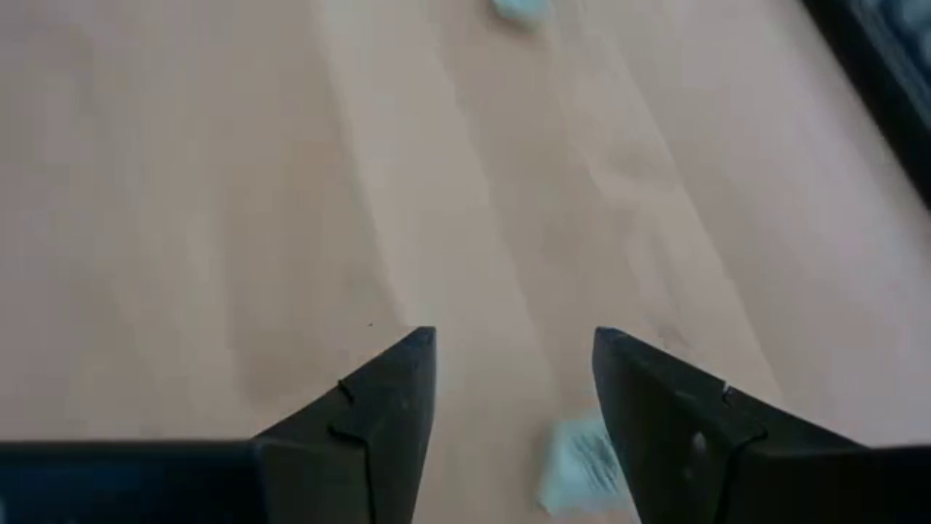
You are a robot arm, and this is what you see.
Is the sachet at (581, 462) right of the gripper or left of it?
Right.
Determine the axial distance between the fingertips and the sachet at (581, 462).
0.028 m.
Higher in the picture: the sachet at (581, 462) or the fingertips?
The fingertips.
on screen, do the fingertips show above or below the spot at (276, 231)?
Below.
